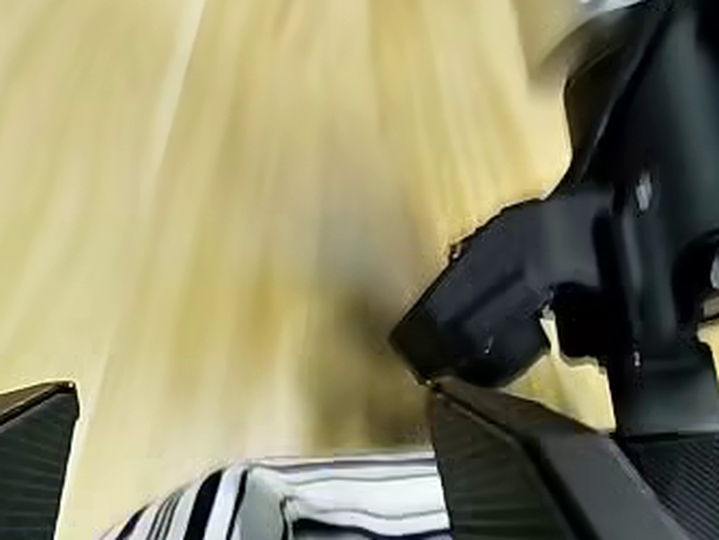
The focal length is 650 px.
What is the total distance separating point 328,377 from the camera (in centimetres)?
18.4

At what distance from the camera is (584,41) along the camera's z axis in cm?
18.6

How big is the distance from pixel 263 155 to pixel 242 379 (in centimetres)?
10.6

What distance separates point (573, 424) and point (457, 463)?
0.020m

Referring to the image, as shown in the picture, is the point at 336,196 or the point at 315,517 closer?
the point at 315,517

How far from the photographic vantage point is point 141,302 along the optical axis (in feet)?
0.578

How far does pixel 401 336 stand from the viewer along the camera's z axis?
7.26 inches

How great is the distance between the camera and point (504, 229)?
165 mm

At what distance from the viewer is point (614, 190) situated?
173 millimetres

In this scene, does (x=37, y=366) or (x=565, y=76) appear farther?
(x=565, y=76)

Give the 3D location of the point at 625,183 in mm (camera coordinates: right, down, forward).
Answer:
(63, -20, 172)

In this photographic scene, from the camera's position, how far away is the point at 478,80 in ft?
1.277

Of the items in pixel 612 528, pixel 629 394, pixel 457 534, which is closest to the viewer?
pixel 612 528

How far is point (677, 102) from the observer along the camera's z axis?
169 mm

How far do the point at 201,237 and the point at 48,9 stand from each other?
114 mm

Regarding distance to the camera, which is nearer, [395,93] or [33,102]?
[33,102]

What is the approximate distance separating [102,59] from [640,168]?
7.15 inches

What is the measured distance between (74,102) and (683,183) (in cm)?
18.0

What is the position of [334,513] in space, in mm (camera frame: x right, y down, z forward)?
(-5, 54, 140)

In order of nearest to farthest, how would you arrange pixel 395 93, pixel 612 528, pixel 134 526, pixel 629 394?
1. pixel 612 528
2. pixel 134 526
3. pixel 629 394
4. pixel 395 93

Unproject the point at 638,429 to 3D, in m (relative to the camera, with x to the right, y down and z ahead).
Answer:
(0.067, 0.039, 0.166)

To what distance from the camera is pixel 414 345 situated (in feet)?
0.590

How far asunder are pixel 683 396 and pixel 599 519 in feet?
0.389
